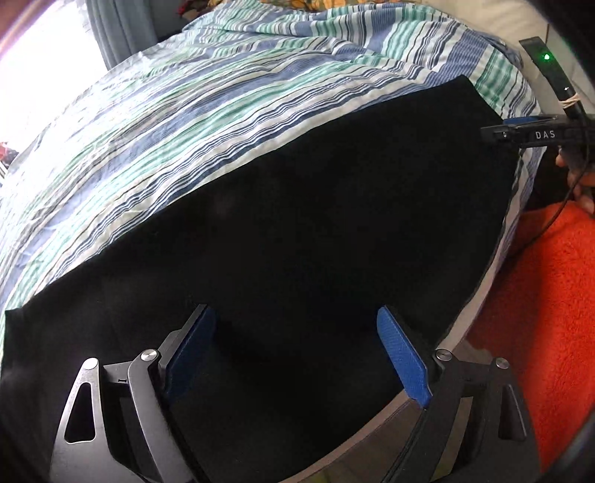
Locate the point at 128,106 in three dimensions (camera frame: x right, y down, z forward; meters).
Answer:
(-0.359, -0.299, 0.328)

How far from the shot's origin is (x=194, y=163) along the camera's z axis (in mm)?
180

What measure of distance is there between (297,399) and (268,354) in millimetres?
31

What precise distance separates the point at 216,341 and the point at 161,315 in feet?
0.136

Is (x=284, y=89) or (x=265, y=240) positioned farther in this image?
(x=284, y=89)

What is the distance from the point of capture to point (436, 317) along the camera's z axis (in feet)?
0.384

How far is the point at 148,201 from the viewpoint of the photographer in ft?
0.540

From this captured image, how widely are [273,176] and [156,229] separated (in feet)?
0.313

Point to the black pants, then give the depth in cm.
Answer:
[316, 230], 14.0 cm

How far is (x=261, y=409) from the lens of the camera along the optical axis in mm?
102

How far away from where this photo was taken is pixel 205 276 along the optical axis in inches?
5.21

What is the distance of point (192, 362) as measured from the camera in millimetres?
82

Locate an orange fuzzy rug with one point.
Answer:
(550, 304)

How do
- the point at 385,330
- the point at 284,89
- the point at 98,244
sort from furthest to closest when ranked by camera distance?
the point at 284,89 → the point at 98,244 → the point at 385,330

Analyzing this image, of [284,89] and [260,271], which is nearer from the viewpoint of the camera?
[260,271]

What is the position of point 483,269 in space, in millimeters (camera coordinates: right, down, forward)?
(140, 19, 125)

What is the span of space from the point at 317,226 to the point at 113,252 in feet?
0.523

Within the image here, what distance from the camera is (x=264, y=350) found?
0.379ft

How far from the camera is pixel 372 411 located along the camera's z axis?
0.328 feet
